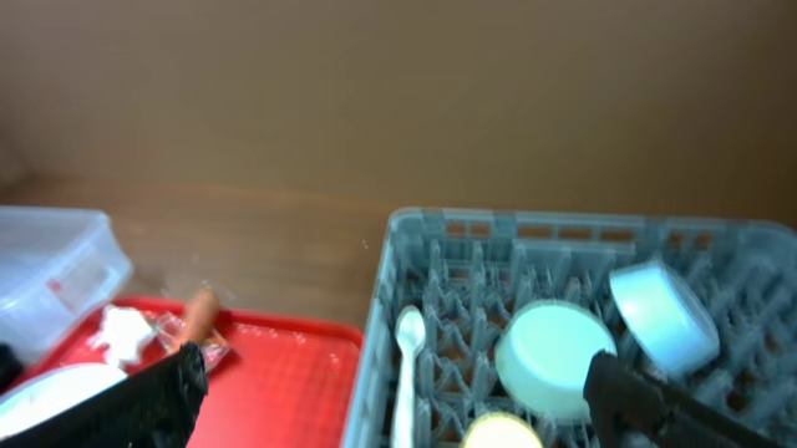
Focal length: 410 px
(1) Is the target, the bowl at [554, 337], left or right of where the fingers are? Use a full sentence.
Solution: The side of the gripper that the bowl at [554, 337] is on is the right.
(2) What's the approach-axis offset to the bowl at [554, 337] from the fingertips? Answer in cm. Use a full sentence.
Solution: The remaining forward travel before the fingers are even with the bowl at [554, 337] is 23.9 cm.
